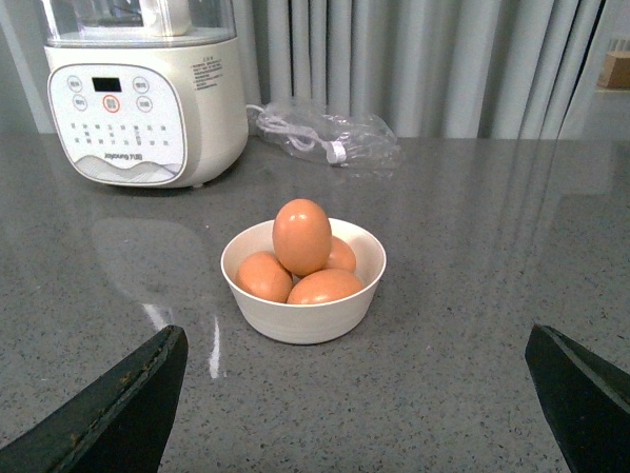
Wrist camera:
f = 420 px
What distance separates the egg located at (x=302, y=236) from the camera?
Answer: 283 millimetres
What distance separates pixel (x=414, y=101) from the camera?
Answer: 699 millimetres
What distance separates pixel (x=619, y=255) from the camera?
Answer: 391 millimetres
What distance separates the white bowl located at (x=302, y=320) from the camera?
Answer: 266 millimetres
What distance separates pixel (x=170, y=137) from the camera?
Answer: 455 millimetres
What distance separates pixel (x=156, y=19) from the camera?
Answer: 445 millimetres
